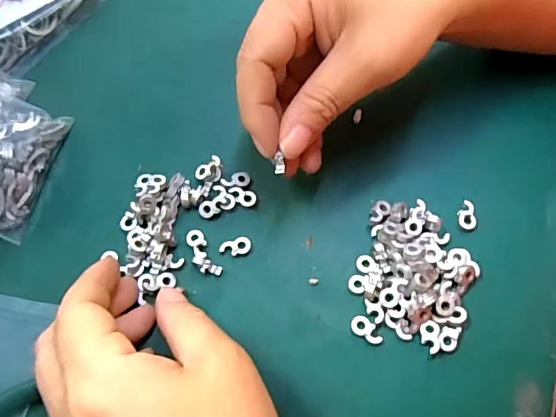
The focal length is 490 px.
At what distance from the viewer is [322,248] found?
250 millimetres

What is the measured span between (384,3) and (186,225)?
14.1 cm

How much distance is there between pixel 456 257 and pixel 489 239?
25 millimetres

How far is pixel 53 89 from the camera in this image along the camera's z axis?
11.50 inches

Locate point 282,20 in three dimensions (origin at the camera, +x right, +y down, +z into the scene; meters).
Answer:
(0.002, -0.077, 0.201)

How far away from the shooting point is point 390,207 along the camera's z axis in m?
0.254

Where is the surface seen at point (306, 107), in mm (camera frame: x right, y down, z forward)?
(12, -44, 216)

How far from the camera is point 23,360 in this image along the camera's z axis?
8.90 inches

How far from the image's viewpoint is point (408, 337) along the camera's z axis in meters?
0.229

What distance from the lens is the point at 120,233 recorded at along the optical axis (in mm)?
252

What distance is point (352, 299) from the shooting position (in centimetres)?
23.8

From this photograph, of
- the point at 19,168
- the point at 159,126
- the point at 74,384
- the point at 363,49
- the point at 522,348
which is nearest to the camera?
the point at 74,384

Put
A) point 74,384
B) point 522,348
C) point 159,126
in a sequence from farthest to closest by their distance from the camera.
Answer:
point 159,126 → point 522,348 → point 74,384

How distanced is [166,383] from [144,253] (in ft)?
0.299

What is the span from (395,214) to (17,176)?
19.7 centimetres

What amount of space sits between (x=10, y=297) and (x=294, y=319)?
0.460ft

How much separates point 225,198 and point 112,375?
117 millimetres

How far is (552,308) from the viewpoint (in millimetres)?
235

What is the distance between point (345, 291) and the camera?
240 mm

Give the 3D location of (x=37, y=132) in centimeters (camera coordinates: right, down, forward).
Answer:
(-13.1, -4.1, 26.5)

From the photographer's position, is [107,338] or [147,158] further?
[147,158]

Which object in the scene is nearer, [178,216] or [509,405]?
[509,405]

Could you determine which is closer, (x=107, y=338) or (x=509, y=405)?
(x=107, y=338)
